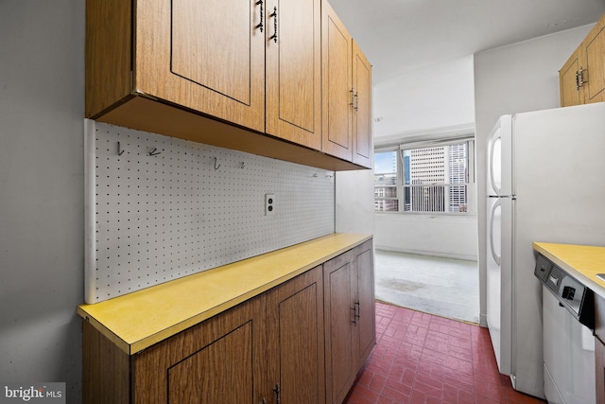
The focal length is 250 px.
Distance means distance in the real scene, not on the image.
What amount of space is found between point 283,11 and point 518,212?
1.81m

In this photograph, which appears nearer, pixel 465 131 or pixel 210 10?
pixel 210 10

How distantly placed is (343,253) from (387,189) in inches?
202

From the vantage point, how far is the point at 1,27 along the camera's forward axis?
712 millimetres

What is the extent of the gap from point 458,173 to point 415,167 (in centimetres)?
88

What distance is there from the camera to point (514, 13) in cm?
204

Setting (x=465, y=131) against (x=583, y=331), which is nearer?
(x=583, y=331)

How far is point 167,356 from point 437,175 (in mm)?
6056

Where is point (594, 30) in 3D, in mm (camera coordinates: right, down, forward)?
(2034, -1193, 1752)

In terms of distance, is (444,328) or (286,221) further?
(444,328)

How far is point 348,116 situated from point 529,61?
7.00ft

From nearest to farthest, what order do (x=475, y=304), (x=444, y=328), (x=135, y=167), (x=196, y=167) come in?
1. (x=135, y=167)
2. (x=196, y=167)
3. (x=444, y=328)
4. (x=475, y=304)

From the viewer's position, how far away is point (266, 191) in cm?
154

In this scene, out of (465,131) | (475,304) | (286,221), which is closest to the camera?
(286,221)

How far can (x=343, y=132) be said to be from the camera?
5.26ft

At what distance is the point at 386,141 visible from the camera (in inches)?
235

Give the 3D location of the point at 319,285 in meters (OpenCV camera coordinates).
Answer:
(0.08, 0.42, 1.26)

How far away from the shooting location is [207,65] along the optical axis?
78 centimetres

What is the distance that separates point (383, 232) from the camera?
604 centimetres

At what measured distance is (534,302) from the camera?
1590 mm

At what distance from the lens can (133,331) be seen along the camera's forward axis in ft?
1.99

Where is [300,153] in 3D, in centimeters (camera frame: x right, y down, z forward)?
(-1, -28, 143)

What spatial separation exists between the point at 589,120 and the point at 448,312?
2130mm
